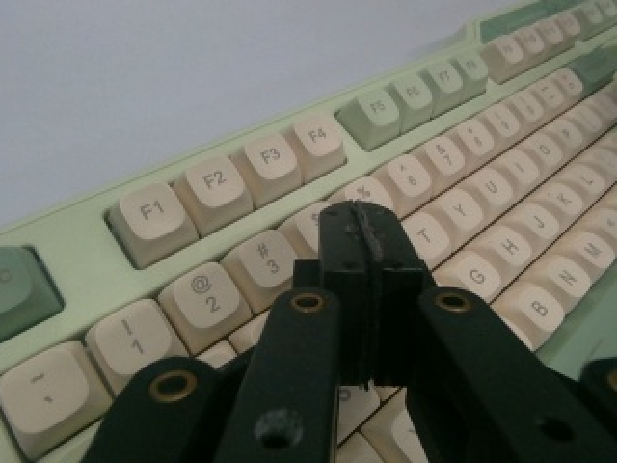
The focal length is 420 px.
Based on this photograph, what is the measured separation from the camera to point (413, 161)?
0.138 meters

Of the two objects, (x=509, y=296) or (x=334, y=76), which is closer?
(x=509, y=296)

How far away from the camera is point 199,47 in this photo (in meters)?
0.200

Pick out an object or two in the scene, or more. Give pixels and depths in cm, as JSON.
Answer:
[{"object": "keyboard", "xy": [482, 184], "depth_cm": 14.4}]

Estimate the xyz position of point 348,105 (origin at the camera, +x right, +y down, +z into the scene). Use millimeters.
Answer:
(14, -45, 148)

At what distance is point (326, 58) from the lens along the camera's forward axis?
216 millimetres

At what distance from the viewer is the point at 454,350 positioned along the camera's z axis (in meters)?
0.061

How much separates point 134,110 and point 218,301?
0.361 ft

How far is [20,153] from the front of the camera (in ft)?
0.493

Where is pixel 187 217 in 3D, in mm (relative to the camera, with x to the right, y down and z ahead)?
(-32, -4, 110)

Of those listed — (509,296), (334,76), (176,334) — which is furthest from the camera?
(334,76)

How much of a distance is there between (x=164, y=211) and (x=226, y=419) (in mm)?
61

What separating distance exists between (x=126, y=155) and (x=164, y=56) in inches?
2.41

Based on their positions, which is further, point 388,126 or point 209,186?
point 388,126

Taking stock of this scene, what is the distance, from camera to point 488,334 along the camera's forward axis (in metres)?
0.064

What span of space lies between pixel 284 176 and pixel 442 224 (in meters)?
0.053

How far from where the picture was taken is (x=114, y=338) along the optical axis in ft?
0.296

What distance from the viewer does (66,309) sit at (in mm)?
98
